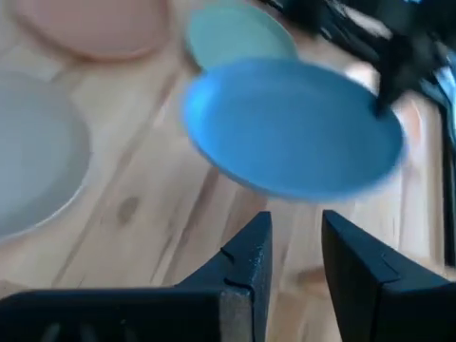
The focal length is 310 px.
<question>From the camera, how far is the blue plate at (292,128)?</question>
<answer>About 290 millimetres</answer>
